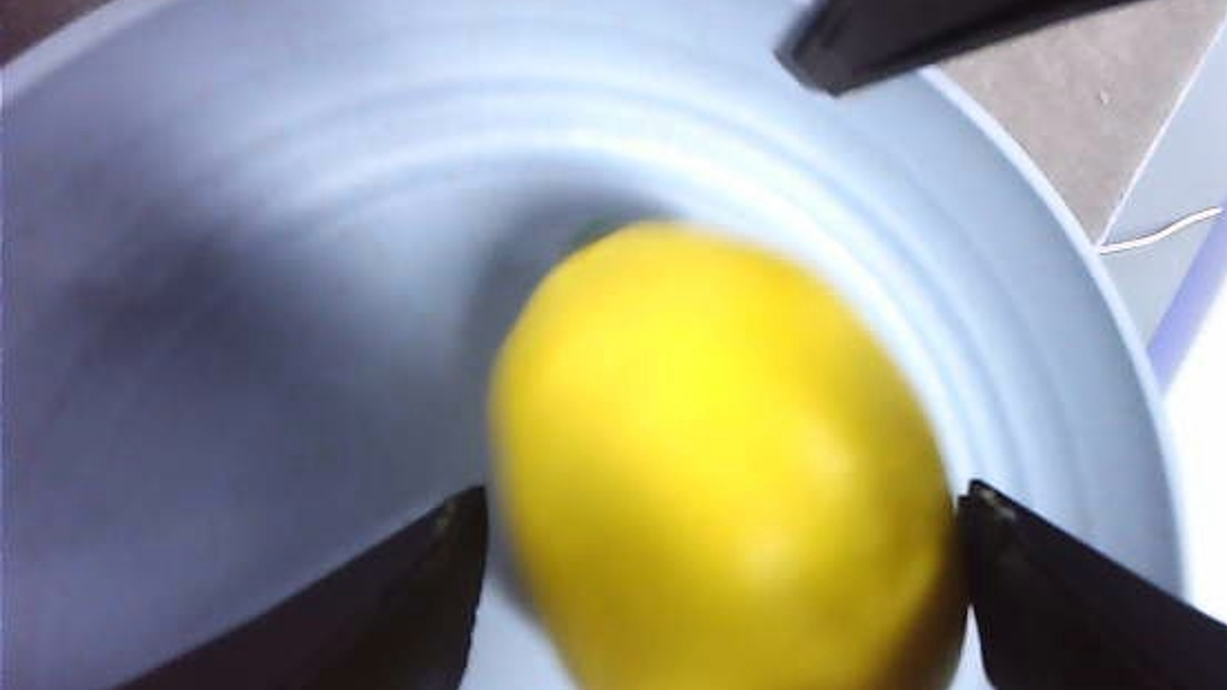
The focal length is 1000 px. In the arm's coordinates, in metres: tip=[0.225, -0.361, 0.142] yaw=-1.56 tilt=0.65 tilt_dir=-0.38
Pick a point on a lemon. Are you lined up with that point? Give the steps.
Lemon: pixel (724, 511)
Going straight down, the gripper lands at: (726, 517)
Gap right in the picture ≈ -0.005 m
Gap up in the picture ≈ 0.000 m
Picture right, in the arm's axes = (cos(yaw), sin(yaw)) = (cos(-1.56), sin(-1.56)) = (0.011, -1.000)
Picture up, in the arm's axes = (-sin(yaw), cos(yaw)) = (1.000, 0.011)
Move = gap right · picture right + gap up · picture up = -0.005 · (0.011, -1.000) + 0.000 · (1.000, 0.011) = (0.000, 0.005) m
Target = tip + move = (0.225, -0.361) + (0.000, 0.005) = (0.225, -0.356) m
Distance to move = √(0.000² + 0.005²) = 0.005 m
Lined up (within 0.02 m)? 0.005 < 0.02, so yes
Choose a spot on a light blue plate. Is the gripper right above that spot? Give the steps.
Light blue plate: pixel (225, 227)
Going straight down, the gripper lands at: (726, 517)
Gap right in the picture ≈ -0.078 m
Gap up in the picture ≈ 0.058 m
Picture right, in the arm's axes = (cos(yaw), sin(yaw)) = (cos(-1.56), sin(-1.56)) = (0.011, -1.000)
Picture up, in the arm's axes = (-sin(yaw), cos(yaw)) = (1.000, 0.011)
Move = gap right · picture right + gap up · picture up = -0.078 · (0.011, -1.000) + 0.058 · (1.000, 0.011) = (0.057, 0.079) m
Target = tip + move = (0.225, -0.361) + (0.057, 0.079) = (0.282, -0.282) m
Distance to move = √(0.057² + 0.079²) = 0.097 m
Lined up (within 0.02 m)? 0.097 ≥ 0.02, so no
